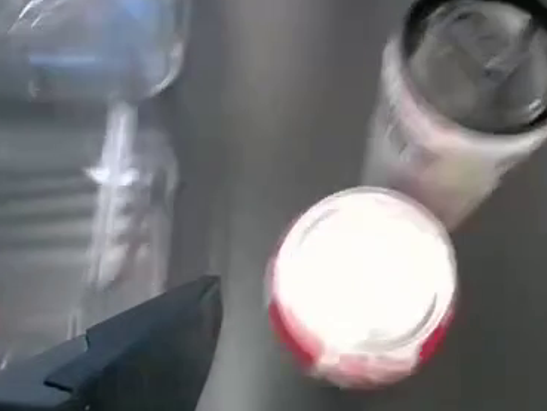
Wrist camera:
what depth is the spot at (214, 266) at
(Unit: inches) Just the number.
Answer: 11.3
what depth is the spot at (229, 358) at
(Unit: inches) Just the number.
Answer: 10.6
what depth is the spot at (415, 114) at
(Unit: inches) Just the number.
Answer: 5.3
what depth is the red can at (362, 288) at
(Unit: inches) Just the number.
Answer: 5.9
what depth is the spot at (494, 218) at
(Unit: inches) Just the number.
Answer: 10.9
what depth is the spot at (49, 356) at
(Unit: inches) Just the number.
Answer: 2.8
